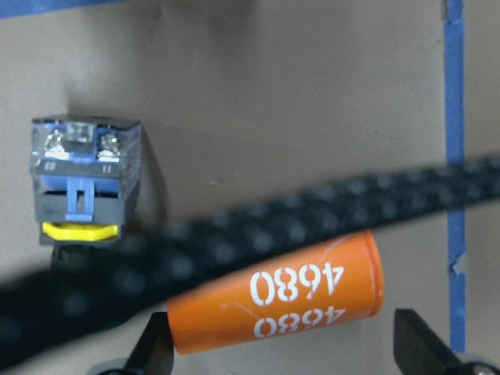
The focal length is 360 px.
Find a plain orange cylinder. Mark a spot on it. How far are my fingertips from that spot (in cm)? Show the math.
Where the fingertips would meet: pixel (280, 318), depth ≈ 16.0 cm
Plain orange cylinder: pixel (323, 284), depth ≈ 13.5 cm
Ahead = object depth - fingertip depth = 13.5 - 16.0 = -2.5 cm
Right of the fingertips ≈ 1.4 cm
Down from the fingertips ≈ -2.2 cm
Straight-line distance = √(ahead² + right² + down²) = √((-2.5)² + 1.4² + (-2.2)²) = 3.6 cm
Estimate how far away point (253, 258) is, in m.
0.146
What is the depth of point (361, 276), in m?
0.138
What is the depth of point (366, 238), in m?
0.146
